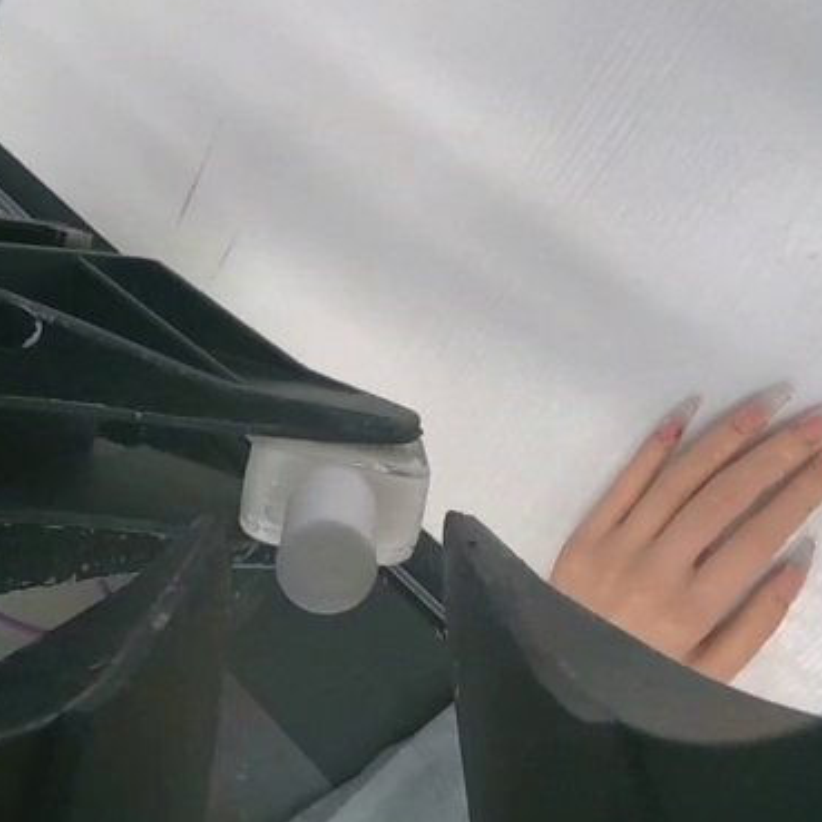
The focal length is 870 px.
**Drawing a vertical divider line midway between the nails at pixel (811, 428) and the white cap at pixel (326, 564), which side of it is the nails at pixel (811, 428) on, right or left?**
right

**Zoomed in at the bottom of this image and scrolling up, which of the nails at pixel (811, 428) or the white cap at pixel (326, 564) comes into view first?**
the white cap

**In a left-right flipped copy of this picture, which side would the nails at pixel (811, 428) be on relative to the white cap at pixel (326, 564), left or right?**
left

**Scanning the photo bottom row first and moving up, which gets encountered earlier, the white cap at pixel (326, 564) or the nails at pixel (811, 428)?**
the white cap

